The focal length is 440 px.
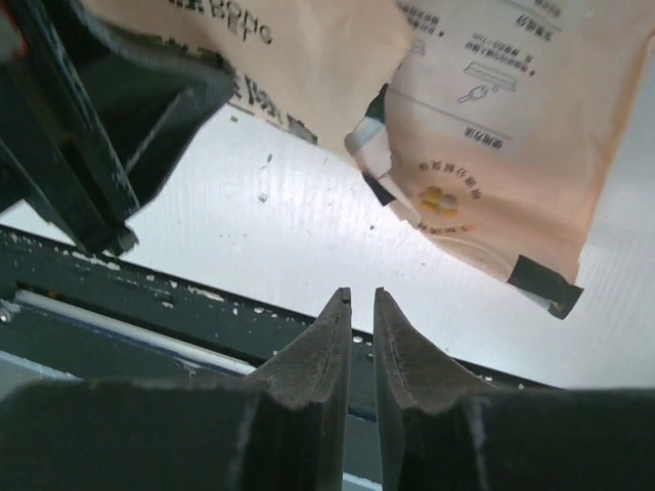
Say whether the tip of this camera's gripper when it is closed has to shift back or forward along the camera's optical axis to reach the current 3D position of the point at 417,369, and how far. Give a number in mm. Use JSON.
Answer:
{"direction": "back", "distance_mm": 68}

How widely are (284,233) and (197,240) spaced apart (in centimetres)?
6.2

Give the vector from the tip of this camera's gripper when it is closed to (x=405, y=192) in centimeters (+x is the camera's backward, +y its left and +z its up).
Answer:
(-7.2, -2.8, 4.4)

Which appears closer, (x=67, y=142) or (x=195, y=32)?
(x=67, y=142)

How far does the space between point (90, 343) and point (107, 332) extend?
2.3 cm

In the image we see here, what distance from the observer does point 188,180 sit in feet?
0.901

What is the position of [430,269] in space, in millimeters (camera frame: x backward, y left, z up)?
(-245, -58, -14)

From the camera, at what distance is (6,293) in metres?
0.372

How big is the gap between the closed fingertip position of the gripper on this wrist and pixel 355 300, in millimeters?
122

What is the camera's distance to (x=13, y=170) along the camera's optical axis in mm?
131

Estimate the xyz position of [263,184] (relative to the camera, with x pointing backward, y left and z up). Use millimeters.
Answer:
(-259, 36, 35)

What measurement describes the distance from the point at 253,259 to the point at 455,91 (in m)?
0.156

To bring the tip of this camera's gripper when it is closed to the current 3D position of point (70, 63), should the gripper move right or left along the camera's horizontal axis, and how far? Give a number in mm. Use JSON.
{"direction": "left", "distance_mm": 81}

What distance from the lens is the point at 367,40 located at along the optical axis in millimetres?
188

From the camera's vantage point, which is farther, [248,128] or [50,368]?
[50,368]

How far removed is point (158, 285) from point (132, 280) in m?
0.021

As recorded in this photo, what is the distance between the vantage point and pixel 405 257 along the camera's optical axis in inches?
9.74

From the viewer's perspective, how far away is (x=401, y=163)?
22.1 centimetres

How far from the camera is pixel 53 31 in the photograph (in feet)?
0.384

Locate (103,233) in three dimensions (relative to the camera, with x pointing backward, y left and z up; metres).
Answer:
(-0.164, 0.079, 0.004)

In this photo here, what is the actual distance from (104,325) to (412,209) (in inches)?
10.34

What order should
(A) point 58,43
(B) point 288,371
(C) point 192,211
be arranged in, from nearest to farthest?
(B) point 288,371
(A) point 58,43
(C) point 192,211

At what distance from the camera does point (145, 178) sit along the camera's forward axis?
0.622ft

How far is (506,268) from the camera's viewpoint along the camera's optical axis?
0.636 ft

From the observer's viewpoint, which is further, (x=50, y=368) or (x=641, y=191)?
(x=50, y=368)

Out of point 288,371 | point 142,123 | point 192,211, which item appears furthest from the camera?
point 192,211

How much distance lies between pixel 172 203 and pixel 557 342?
0.245 m
